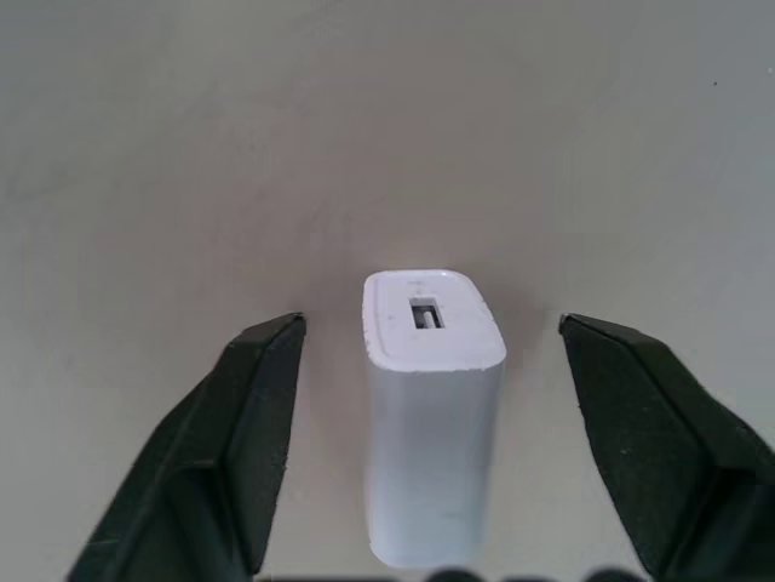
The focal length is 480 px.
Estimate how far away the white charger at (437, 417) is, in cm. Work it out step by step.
True size ~ 2.2 cm
Endpoints: (371, 419), (496, 417)
Apparent size = sqrt((496 - 371)**2 + (419 - 417)**2) = 125 px
Distance from the camera = focal length * true size / apparent size = 480 * 2.2 / 125 = 8.4 cm
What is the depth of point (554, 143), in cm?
9.6
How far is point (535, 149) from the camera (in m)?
0.096
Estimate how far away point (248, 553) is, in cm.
7.3
